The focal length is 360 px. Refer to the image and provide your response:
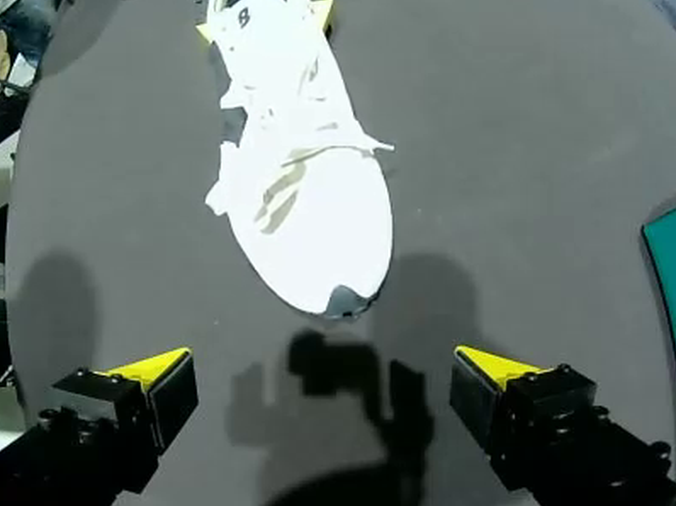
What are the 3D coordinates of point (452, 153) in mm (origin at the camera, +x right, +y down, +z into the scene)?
(89, -76, 261)

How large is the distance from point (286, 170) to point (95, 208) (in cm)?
21.3

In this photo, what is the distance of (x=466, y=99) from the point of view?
0.895 feet

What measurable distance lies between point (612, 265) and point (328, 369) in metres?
0.237

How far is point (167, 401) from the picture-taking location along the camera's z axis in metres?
0.086

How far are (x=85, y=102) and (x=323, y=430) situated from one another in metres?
0.408

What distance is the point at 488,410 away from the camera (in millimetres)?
91

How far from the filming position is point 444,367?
0.226 meters

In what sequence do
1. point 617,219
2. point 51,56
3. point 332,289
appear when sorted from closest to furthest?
point 332,289
point 617,219
point 51,56

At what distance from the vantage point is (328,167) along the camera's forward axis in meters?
0.190

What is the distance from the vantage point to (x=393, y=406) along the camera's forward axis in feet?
0.730

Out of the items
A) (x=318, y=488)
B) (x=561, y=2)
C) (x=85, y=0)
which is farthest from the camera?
(x=85, y=0)

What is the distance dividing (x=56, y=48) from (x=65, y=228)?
0.333 metres

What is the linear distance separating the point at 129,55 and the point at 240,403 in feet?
1.266

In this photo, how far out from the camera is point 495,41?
11.30 inches

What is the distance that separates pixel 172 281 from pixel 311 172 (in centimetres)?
14.4

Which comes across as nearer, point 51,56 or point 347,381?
point 347,381

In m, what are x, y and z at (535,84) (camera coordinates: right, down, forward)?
(0.188, -0.154, 0.273)

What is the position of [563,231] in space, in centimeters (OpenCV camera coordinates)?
(17.5, -1.3, 24.0)

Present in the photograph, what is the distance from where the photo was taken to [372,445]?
0.711 ft

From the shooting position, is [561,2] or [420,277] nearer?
[420,277]

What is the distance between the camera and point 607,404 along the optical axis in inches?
8.07

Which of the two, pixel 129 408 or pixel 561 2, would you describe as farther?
pixel 561 2
